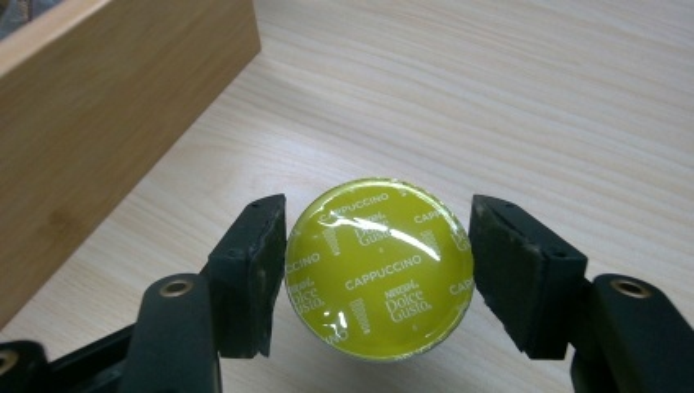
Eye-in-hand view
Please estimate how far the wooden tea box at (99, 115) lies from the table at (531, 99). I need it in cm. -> Looks like 22.4 centimeters.
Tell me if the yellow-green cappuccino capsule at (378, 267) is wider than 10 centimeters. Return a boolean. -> False
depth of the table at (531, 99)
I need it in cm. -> The camera is 21.4 centimeters from the table at (531, 99).
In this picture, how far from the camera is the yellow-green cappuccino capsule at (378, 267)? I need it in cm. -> It's about 8.6 centimeters away.
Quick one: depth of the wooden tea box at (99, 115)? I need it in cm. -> The depth is 13.9 centimeters.
